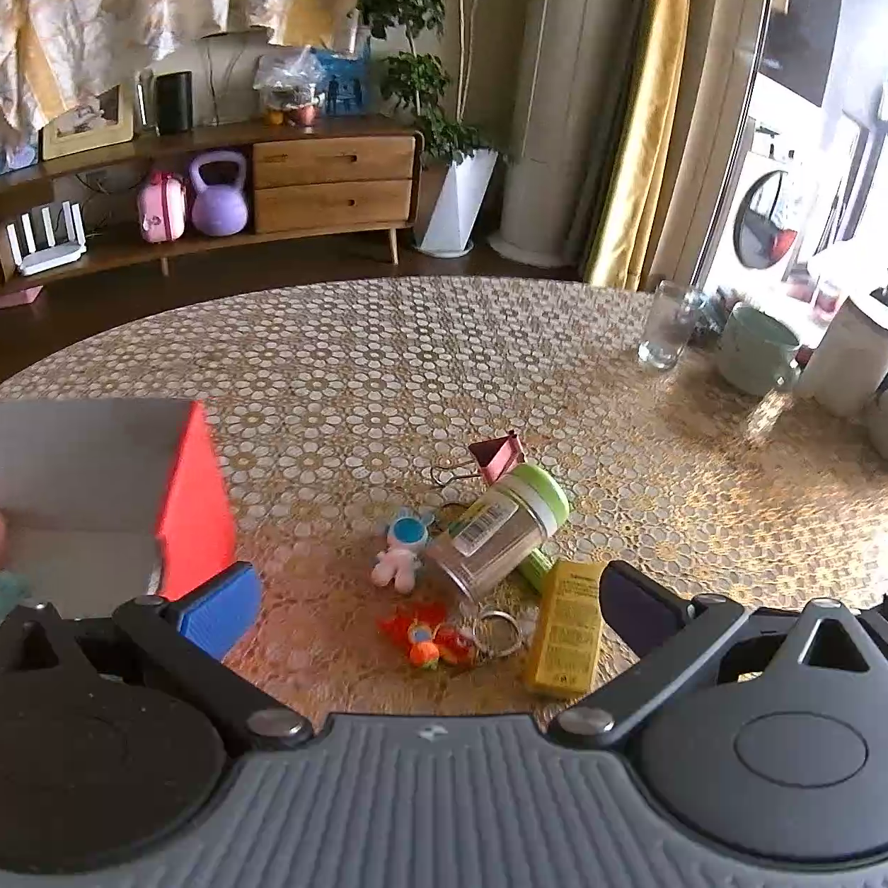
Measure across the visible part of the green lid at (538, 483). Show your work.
True size ≈ 4.0 cm
Edges: (519, 464), (568, 514)
Apparent size = √((568 − 519)² + (514 − 464)²) = 70 px
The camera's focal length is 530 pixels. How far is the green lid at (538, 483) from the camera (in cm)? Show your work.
Depth = focal length × true size / apparent size = 530 × 4.0 / 70 = 30.3 cm
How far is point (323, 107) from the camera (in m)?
1.517
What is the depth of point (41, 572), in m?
0.271
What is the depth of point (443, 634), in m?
0.274
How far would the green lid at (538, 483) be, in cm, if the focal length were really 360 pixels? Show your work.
Depth = focal length × true size / apparent size = 360 × 4.0 / 70 = 20.6 cm
